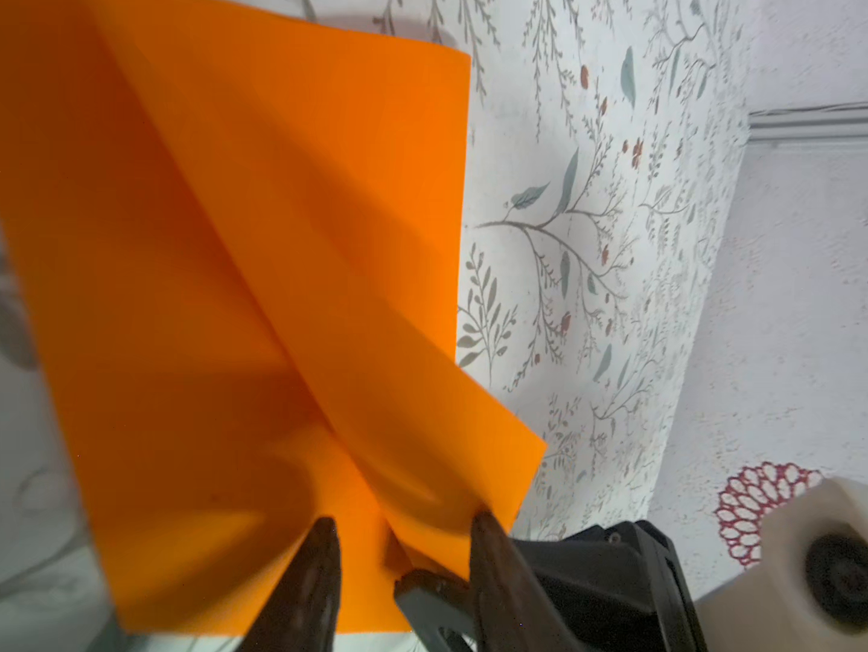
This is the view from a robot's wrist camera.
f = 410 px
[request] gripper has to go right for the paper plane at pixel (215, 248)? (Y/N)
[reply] N.
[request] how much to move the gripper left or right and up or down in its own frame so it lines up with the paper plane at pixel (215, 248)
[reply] 1.3 inches left / 2.5 inches up.
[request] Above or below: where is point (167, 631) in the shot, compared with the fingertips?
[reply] Below.
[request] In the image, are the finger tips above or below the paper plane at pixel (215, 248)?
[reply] Below.
